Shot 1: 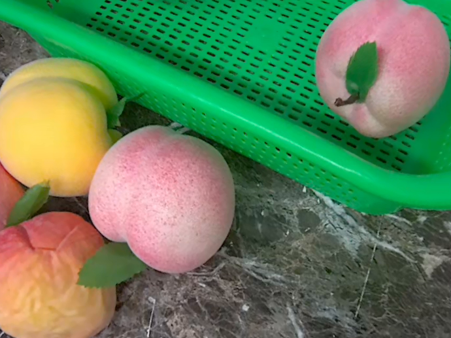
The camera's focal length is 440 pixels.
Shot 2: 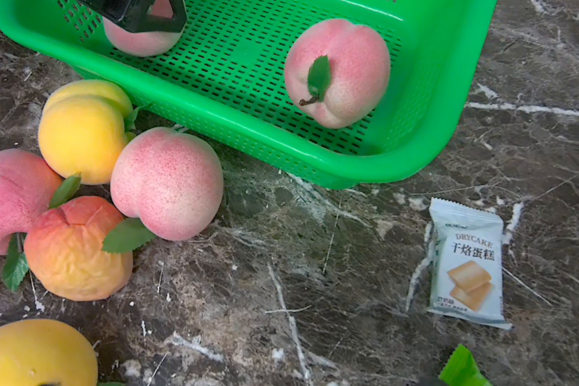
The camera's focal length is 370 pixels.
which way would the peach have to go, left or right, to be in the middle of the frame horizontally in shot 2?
Right.
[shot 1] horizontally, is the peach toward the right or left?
Right.
